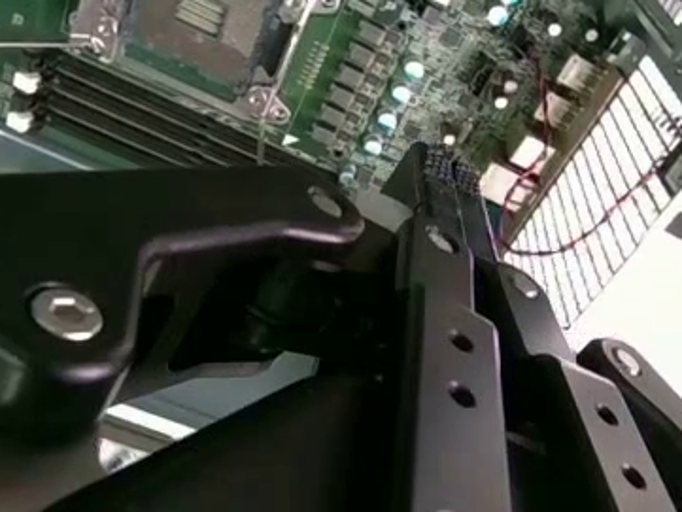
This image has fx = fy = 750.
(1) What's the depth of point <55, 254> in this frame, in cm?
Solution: Roughly 8.3 cm from the viewpoint.
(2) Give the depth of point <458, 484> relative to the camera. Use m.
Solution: Somewhere near 0.074 m.
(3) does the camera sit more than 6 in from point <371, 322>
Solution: No
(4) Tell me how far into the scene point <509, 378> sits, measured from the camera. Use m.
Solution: It's roughly 0.115 m from the lens.
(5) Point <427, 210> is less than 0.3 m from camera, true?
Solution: Yes
